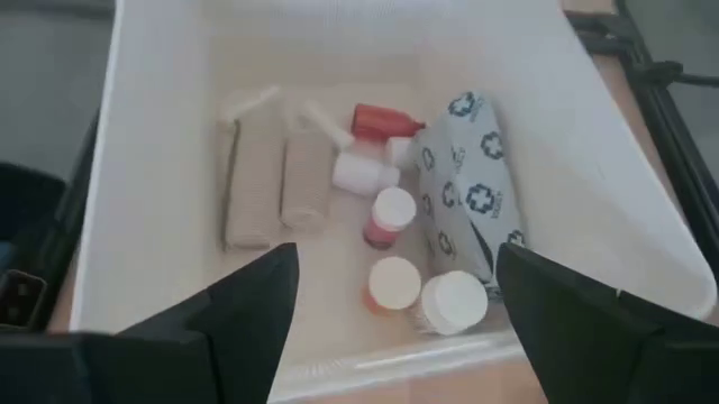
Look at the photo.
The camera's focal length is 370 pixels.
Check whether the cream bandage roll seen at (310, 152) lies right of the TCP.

Nope

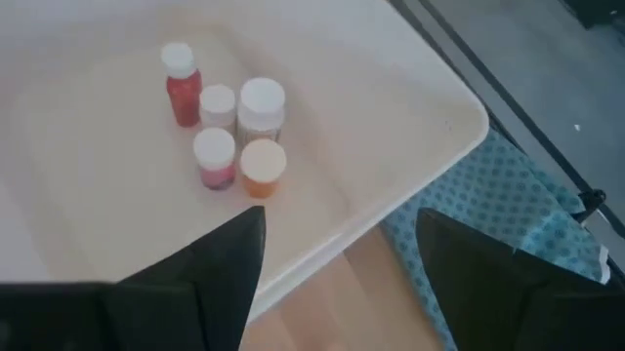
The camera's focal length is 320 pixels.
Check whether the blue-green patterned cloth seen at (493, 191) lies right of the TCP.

Yep

